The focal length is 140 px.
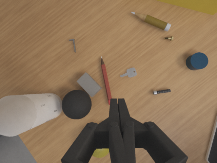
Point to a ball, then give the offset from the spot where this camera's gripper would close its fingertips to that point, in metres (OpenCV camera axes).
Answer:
(76, 104), offset (-0.073, 0.024, 0.150)

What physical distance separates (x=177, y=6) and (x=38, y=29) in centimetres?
36.4

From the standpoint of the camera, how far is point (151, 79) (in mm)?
337

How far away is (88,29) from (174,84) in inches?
10.11

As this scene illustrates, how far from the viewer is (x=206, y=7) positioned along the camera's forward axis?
0.320 metres

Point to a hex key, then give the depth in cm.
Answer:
(74, 44), 35.3 cm

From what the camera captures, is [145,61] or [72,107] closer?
[72,107]

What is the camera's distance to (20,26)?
370mm

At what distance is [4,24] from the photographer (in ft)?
1.228

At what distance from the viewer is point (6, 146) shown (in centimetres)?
113.6

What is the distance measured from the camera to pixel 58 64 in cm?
35.7

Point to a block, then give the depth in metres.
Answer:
(89, 84), 0.320 metres

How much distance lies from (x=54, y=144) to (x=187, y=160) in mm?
324

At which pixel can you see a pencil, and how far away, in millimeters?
(106, 81), 335 millimeters

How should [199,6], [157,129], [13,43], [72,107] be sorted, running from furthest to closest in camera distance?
[13,43]
[199,6]
[72,107]
[157,129]

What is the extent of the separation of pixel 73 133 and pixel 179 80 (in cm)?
29.3

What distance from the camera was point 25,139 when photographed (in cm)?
35.2

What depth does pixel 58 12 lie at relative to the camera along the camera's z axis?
36.5cm

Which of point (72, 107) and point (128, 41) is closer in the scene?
point (72, 107)

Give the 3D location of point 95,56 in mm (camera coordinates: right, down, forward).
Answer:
(-33, -64, 351)

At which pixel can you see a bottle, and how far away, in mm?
(27, 112), 217 mm

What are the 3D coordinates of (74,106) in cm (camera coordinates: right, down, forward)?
(-7.0, 5.0, 28.0)

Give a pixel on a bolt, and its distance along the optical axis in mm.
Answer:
(160, 91), 325 mm
